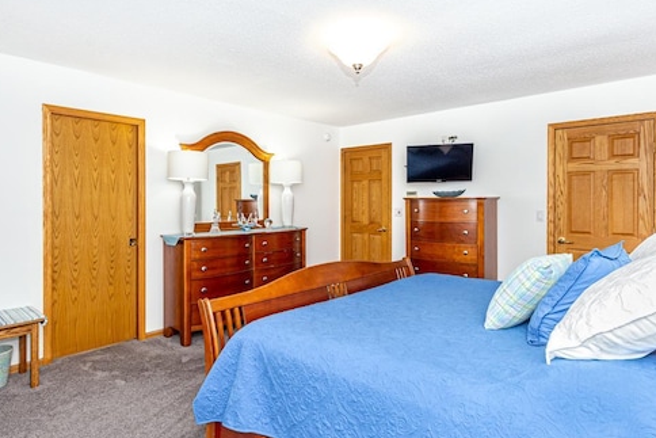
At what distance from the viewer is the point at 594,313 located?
141 cm

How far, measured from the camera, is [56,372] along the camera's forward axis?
10.4 feet

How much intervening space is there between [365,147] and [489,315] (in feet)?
13.7

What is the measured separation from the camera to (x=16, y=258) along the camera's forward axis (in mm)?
3199

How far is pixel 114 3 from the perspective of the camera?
225 cm

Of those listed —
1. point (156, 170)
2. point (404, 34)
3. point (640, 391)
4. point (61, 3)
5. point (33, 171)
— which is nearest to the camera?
point (640, 391)

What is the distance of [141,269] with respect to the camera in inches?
154

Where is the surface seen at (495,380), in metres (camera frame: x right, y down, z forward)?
(0.50, 0.49, 1.33)

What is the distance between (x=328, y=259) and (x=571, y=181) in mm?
3069

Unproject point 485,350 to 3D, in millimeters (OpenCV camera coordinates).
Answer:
(565, 471, 1582)

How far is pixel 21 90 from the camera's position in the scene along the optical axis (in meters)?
3.16

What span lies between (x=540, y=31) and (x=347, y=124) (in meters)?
3.26

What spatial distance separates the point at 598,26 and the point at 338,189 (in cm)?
379

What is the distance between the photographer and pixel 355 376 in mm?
1480

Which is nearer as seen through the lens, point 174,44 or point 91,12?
point 91,12

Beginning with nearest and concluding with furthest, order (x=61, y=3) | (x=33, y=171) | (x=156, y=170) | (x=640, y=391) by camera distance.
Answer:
(x=640, y=391)
(x=61, y=3)
(x=33, y=171)
(x=156, y=170)

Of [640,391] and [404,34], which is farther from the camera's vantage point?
[404,34]

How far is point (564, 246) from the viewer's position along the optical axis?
14.2 ft

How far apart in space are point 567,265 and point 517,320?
349 millimetres

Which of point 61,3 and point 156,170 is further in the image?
point 156,170

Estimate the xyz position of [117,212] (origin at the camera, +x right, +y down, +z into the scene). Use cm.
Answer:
(-187, -6, 377)

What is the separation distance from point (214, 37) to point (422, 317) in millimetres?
2132

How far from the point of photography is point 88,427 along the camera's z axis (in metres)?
2.41
